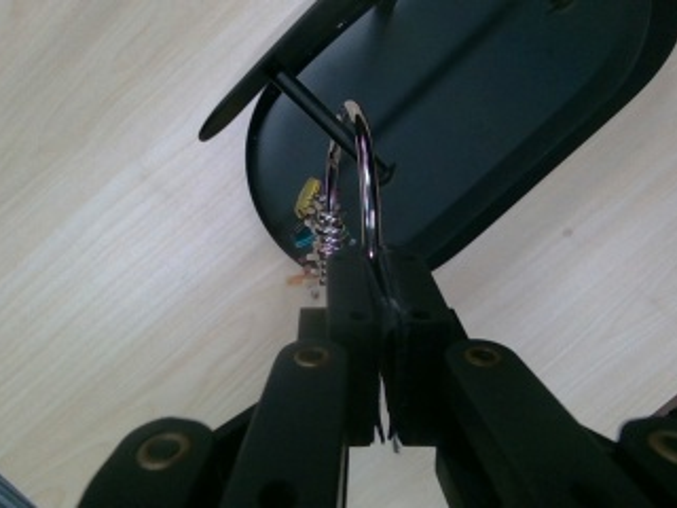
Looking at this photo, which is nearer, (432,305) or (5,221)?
(432,305)

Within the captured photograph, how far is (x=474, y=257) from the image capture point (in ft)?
1.03

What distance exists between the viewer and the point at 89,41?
0.906 feet

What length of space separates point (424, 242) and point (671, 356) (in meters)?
0.20

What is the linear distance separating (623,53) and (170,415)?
1.278 ft

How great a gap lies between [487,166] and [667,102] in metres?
0.13

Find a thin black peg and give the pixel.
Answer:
(318, 111)

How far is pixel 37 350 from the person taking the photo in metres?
0.30

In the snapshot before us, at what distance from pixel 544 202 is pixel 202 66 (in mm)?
240

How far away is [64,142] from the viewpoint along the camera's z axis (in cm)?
28.4

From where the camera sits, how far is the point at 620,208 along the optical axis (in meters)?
0.32

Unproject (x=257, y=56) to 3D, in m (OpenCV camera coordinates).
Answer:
(-0.051, -0.123, 0.284)

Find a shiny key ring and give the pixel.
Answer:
[367, 178]

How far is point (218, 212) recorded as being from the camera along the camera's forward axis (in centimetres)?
29.7

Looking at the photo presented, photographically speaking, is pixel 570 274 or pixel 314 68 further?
pixel 570 274

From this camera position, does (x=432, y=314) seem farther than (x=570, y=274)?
No

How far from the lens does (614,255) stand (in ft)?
1.05

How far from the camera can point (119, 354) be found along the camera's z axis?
307 millimetres

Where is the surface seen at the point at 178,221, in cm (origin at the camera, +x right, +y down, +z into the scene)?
(-10.4, -2.1, 29.6)
